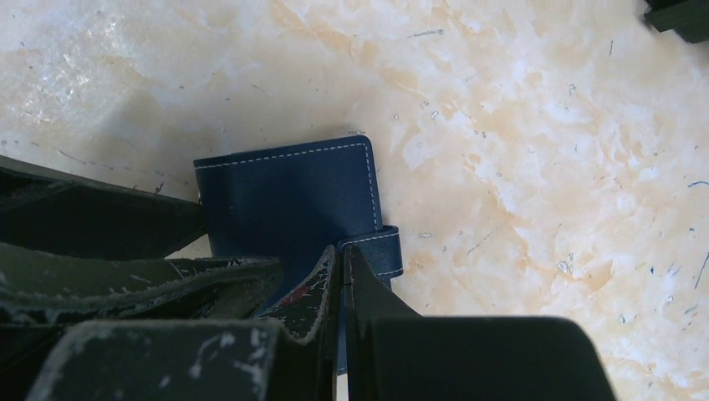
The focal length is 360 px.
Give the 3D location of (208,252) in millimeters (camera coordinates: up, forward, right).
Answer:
(-22, 161, -65)

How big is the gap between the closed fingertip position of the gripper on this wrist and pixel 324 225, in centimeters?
1.4

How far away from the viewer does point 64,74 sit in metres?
0.139

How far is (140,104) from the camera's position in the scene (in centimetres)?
14.6

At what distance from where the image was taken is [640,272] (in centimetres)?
21.4

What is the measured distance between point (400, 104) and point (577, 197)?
11.3 cm

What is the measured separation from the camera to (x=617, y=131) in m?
0.197

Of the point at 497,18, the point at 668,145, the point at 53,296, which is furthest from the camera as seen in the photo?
the point at 668,145

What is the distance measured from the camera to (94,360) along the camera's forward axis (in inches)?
1.22

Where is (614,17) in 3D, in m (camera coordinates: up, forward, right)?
(0.097, 0.186, 0.136)

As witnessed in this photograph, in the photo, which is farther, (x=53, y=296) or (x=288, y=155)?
(x=288, y=155)

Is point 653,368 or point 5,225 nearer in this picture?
point 5,225

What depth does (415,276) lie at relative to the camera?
183 mm

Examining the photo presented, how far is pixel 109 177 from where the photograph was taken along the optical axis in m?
0.148

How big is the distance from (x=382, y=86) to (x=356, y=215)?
0.061 metres

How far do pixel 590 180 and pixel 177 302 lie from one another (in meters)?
0.209

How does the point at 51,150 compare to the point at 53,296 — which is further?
the point at 51,150

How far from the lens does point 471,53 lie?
17.3 cm

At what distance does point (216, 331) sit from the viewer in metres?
0.033

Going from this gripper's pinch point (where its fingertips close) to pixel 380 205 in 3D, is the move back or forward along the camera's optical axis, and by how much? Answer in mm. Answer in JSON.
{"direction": "forward", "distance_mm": 25}

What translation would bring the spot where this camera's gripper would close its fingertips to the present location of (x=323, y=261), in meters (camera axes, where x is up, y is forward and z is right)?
(0.000, -0.024, -0.007)

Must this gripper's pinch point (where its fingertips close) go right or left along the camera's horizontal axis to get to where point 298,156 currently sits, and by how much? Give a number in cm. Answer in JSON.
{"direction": "left", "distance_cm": 1.9}

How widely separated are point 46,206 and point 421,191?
143 millimetres

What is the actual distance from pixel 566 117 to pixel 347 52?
0.394 feet

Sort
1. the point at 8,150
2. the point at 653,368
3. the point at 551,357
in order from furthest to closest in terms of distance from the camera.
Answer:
the point at 653,368, the point at 8,150, the point at 551,357

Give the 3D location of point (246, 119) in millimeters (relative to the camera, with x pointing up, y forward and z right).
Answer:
(36, 156, -47)
